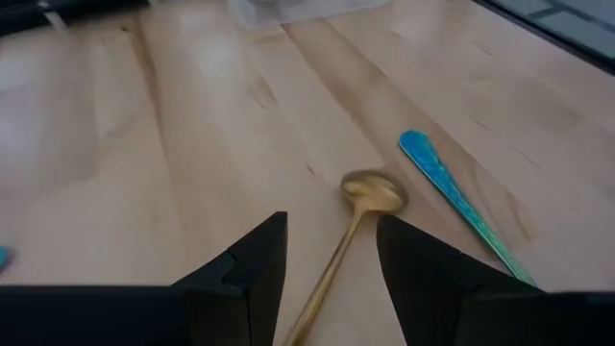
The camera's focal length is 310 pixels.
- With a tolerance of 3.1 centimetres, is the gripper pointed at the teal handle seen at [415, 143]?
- no
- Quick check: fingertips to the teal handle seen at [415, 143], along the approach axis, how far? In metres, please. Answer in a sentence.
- Along the tool axis, the teal handle seen at [415, 143] sits beyond the tool tip by 0.109 metres.
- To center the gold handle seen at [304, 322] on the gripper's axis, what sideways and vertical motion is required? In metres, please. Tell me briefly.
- Shift 0.013 metres to the left and 0.063 metres down.
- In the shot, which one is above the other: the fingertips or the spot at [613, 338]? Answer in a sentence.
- In the shot, the fingertips are above the spot at [613, 338].
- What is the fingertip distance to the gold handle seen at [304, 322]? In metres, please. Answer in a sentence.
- The gap from the gripper tips to the gold handle seen at [304, 322] is around 0.067 metres.
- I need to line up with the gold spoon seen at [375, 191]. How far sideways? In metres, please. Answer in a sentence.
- To be in line with the gold spoon seen at [375, 191], the fingertips should slide 0.029 metres to the right.
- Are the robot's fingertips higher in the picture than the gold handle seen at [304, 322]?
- Yes.
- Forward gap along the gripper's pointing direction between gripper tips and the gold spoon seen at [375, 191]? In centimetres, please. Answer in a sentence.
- The approach depth from the fingertips to the gold spoon seen at [375, 191] is about 7.6 centimetres.
